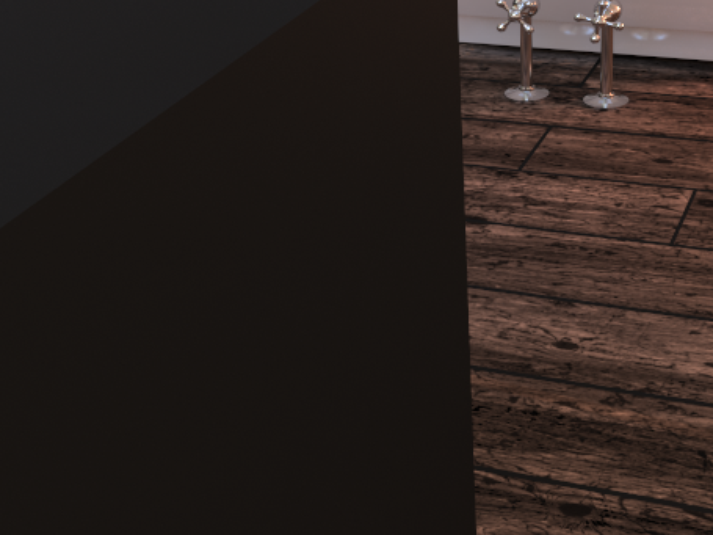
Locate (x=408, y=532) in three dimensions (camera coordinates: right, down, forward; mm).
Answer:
(35, 179, 948)

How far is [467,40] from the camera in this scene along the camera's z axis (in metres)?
2.92

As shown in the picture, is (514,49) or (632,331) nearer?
(632,331)

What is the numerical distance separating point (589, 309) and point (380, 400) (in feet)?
3.75

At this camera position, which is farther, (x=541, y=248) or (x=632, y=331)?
(x=541, y=248)

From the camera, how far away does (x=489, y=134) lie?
8.31 ft

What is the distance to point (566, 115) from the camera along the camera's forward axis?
2593mm

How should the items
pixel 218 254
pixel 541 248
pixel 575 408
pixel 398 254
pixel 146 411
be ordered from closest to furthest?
pixel 146 411 → pixel 218 254 → pixel 398 254 → pixel 575 408 → pixel 541 248

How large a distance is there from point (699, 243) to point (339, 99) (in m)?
1.48

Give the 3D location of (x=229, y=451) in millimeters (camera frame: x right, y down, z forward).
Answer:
(-60, 86, 661)

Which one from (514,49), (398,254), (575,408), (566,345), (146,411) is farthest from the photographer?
(514,49)

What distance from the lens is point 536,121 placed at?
101 inches

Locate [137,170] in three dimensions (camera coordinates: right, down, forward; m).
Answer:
(-0.08, -0.04, 0.54)

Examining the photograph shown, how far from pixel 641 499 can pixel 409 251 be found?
818mm

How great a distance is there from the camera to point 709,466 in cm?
162

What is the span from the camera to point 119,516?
57 cm

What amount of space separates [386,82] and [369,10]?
0.05m

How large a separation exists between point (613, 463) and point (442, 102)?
866mm

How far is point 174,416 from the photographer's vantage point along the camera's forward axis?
0.60 m

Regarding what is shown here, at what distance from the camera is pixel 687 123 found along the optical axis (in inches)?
99.4

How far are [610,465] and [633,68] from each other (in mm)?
1356

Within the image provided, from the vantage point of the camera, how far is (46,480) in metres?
0.52
